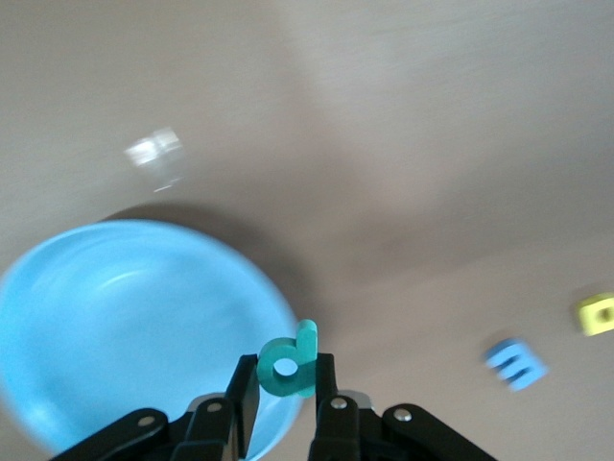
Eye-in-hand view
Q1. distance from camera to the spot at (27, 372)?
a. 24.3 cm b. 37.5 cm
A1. a. 24.3 cm

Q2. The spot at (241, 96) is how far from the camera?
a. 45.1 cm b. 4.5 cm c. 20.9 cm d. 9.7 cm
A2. c. 20.9 cm

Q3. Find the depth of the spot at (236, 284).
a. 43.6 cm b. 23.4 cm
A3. b. 23.4 cm

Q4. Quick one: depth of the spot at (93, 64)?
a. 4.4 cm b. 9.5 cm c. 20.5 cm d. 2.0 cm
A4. c. 20.5 cm

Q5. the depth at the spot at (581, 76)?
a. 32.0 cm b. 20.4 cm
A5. b. 20.4 cm

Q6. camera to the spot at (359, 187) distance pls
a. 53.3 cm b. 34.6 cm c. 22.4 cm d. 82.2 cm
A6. c. 22.4 cm

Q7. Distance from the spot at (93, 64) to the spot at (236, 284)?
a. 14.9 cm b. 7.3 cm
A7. a. 14.9 cm

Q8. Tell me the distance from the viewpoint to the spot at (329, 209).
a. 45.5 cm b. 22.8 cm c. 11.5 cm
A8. b. 22.8 cm

